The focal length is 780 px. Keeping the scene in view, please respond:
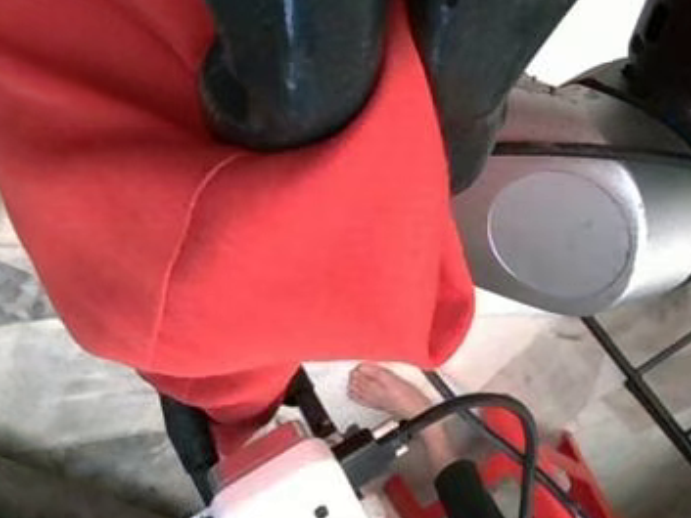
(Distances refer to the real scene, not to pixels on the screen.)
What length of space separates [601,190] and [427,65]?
214mm

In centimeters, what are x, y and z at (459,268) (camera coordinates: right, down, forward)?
(1.2, 0.1, 8.1)

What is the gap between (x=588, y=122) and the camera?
0.902ft

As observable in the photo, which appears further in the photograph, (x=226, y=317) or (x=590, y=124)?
(x=590, y=124)

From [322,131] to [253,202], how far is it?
11 millimetres

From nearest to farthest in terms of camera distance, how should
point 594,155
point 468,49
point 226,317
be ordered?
1. point 468,49
2. point 226,317
3. point 594,155

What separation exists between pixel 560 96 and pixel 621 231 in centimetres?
5.6

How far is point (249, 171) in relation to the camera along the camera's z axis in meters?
0.07

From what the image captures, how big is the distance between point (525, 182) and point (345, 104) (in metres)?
0.22

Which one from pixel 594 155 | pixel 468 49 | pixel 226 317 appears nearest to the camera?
pixel 468 49

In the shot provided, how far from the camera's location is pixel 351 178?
7.0 cm

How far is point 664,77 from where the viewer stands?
0.883 feet

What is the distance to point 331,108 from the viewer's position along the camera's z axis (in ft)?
0.22

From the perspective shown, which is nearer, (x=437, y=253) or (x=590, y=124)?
(x=437, y=253)

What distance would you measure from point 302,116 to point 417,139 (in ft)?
0.03

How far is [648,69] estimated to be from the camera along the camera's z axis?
0.906 ft

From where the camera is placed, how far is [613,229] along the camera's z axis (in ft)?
0.88

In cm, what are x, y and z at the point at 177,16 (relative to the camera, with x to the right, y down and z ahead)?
(-1.8, -2.6, 8.0)

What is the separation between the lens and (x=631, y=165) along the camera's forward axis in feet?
0.86

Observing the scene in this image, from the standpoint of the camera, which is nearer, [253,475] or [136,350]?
[136,350]

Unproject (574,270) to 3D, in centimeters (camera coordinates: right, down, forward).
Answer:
(8.3, 0.4, 28.6)

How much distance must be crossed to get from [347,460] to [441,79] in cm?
26.4

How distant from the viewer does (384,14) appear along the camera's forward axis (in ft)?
0.20
